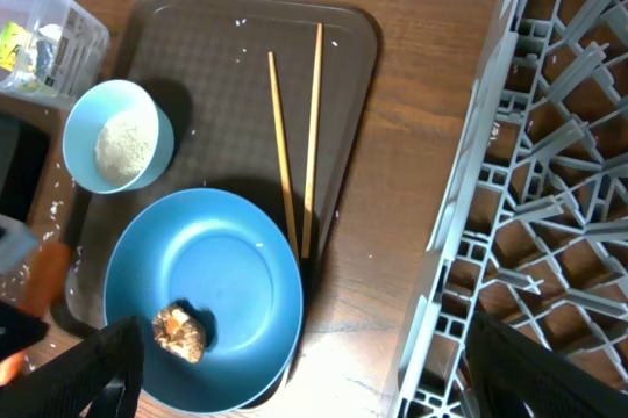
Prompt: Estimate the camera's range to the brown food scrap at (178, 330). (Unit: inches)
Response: 14.5 inches

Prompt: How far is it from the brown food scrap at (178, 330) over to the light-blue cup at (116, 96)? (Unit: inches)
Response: 10.2 inches

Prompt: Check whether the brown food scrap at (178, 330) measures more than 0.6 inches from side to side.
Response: Yep

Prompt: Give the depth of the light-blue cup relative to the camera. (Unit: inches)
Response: 16.2 inches

